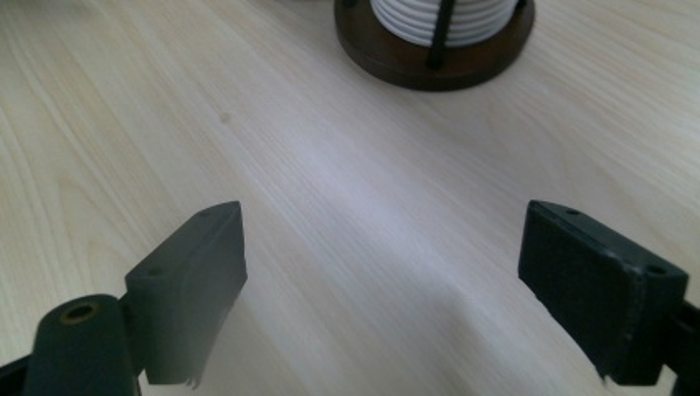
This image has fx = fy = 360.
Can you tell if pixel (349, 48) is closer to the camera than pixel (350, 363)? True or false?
False.

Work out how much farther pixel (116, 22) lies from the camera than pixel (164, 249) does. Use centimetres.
Roughly 14.7 centimetres.

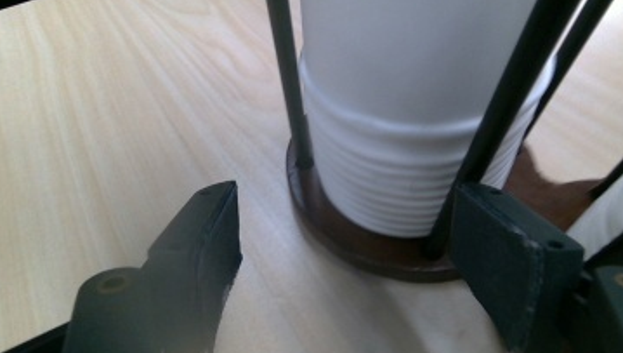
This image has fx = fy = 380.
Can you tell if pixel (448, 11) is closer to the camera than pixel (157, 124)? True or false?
True.

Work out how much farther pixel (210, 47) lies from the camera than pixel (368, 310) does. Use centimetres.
Roughly 10.7 centimetres.

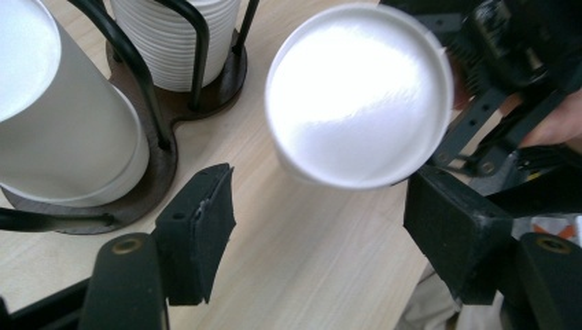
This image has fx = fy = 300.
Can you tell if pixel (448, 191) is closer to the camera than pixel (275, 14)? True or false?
True.

